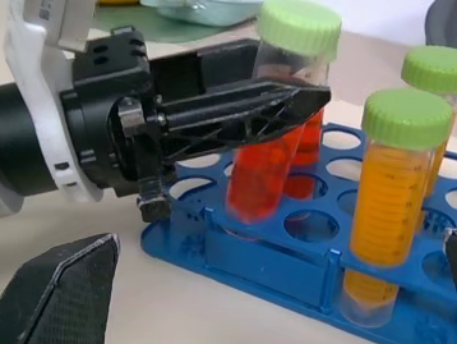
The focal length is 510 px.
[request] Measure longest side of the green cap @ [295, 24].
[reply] I'd guess 4.0 cm.
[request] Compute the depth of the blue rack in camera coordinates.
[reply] Close to 25.1 cm.
